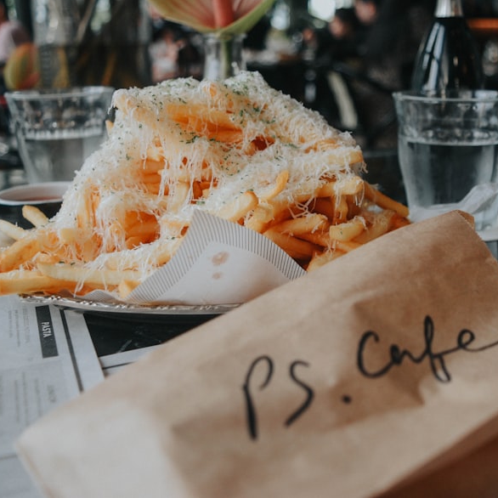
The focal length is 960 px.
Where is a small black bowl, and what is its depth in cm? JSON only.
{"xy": [29, 196], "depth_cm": 63.3}
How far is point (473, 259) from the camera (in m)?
0.454
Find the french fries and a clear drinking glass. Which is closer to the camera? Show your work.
French fries: at (188, 175), depth ≈ 53.5 cm
Clear drinking glass: at (455, 148), depth ≈ 64.7 cm
Comparison: 53.5 < 64.7
Closer to the camera: french fries
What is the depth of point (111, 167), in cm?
53.9
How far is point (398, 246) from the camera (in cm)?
44.9
